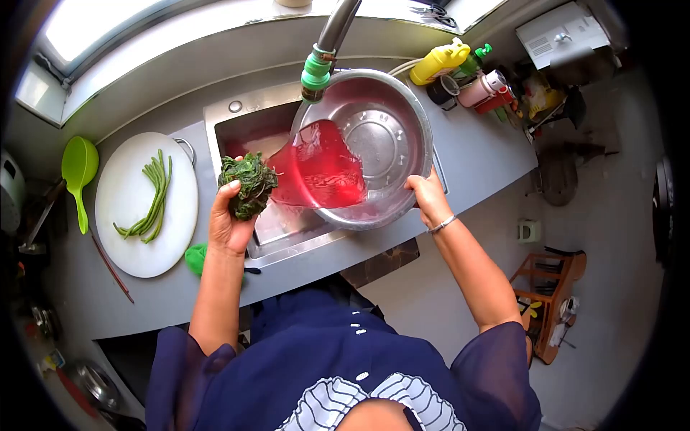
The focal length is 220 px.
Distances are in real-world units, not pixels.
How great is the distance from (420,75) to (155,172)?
32.58 inches

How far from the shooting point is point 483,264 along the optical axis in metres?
0.280

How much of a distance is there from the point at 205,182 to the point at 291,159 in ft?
0.744

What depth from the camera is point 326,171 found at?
54.4 cm

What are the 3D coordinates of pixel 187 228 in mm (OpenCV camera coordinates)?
(-350, 39, 441)

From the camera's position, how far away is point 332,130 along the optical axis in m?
0.554

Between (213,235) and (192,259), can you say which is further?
(192,259)

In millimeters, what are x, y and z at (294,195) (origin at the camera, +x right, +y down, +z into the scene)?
(-106, -41, 564)

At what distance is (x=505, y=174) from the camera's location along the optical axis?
30.09 inches

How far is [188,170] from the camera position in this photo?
0.442 m

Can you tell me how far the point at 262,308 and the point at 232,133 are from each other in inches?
19.14

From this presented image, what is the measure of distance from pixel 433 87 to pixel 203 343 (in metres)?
0.921

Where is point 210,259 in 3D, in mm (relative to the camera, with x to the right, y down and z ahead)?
(-192, 73, 297)

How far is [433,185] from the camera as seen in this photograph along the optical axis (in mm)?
352

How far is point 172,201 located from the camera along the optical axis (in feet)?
1.394

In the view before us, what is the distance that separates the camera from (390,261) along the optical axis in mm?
1485

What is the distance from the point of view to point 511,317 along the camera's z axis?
23.1cm

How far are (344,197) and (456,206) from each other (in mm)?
419

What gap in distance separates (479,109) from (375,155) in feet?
2.101
